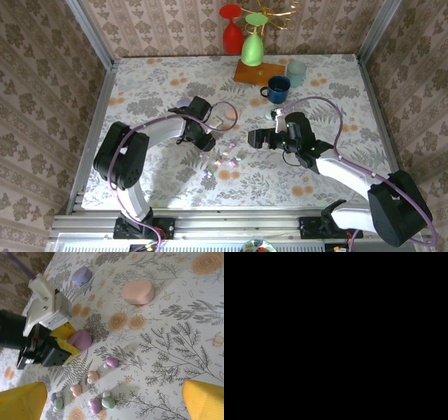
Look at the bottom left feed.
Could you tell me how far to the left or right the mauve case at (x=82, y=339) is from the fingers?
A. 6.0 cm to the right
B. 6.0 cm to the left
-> B.
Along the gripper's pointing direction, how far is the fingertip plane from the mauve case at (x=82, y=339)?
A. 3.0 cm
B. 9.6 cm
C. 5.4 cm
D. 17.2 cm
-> D.
